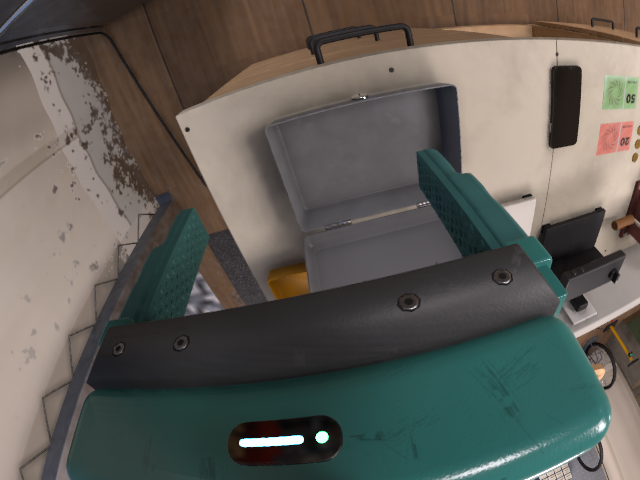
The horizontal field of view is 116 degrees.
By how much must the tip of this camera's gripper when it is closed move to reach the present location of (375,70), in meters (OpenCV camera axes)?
(0.081, -0.204, 0.225)

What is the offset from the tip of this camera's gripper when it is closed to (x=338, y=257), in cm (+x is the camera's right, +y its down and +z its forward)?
(3.4, 4.7, 30.9)

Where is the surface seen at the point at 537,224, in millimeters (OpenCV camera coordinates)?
(456, -32, 555)

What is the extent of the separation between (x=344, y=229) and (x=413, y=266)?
11.4 centimetres

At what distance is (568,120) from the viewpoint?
16.02 inches

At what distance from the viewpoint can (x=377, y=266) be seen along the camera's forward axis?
17.16 inches

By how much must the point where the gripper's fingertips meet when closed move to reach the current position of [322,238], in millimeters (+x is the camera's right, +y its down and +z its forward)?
(11, 19, 321)

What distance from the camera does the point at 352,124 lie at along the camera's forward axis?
0.418 metres

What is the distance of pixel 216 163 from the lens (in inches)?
17.44

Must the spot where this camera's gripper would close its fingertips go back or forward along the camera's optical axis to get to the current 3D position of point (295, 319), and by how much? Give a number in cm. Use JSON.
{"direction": "back", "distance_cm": 8.8}

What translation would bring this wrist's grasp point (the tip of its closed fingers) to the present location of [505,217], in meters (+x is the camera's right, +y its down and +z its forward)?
(0.066, 0.014, -0.062)

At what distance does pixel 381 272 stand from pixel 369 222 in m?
0.076

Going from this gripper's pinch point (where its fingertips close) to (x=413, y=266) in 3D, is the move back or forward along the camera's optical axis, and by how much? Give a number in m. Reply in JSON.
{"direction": "forward", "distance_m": 0.271}

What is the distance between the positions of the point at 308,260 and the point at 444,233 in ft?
0.668

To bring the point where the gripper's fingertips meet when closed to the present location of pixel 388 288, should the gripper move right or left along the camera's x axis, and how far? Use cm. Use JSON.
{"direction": "right", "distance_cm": 2.1}

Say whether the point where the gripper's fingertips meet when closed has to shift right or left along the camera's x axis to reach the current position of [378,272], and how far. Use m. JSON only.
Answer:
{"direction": "right", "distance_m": 0.088}

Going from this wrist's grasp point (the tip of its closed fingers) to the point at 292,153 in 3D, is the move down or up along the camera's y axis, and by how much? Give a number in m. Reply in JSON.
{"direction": "up", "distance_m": 0.102}

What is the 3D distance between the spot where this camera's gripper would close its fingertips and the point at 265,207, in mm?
355

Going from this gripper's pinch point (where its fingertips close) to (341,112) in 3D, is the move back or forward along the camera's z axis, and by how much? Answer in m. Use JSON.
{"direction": "forward", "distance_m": 0.256}

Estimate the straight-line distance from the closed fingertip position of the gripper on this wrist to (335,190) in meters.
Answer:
0.336
